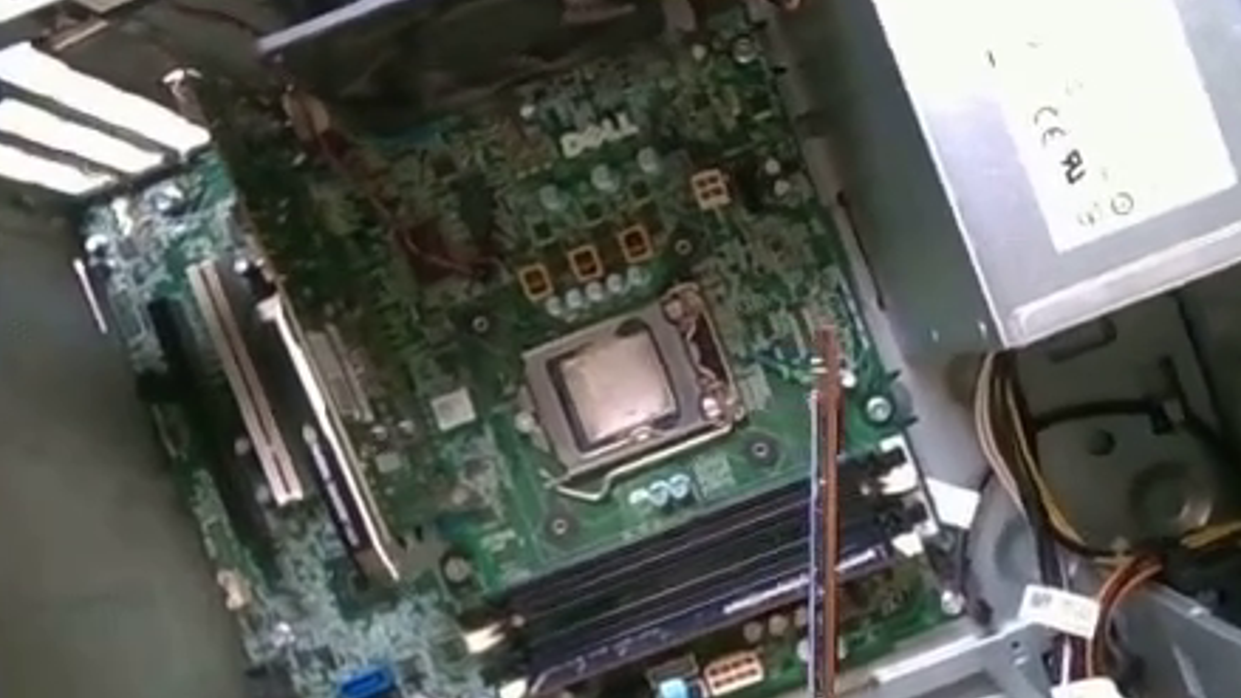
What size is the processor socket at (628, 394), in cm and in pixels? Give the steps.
Physical span: about 6.5 cm
Endpoints: (547, 430), (721, 354)
Span in the image = sqrt((721 - 547)^2 + (430 - 354)^2) = 190 px
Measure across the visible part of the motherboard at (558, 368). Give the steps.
Physical span: about 24.3 cm
Endpoints: (188, 499), (844, 268)
Span in the image = sqrt((844 - 188)^2 + (499 - 268)^2) = 695 px
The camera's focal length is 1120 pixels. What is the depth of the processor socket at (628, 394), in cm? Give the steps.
Distance from the camera = focal length * physical span / span in the image = 1120 * 6.5 / 190 = 38.3 cm
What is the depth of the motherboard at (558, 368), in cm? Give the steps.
Distance from the camera = focal length * physical span / span in the image = 1120 * 24.3 / 695 = 39.2 cm
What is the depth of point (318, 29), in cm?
24.2
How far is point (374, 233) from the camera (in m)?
0.387
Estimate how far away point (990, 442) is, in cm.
38.8
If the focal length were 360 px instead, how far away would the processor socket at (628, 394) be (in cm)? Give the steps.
Distance from the camera = focal length * physical span / span in the image = 360 * 6.5 / 190 = 12.3 cm
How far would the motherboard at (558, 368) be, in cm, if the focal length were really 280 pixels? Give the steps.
Distance from the camera = focal length * physical span / span in the image = 280 * 24.3 / 695 = 9.8 cm
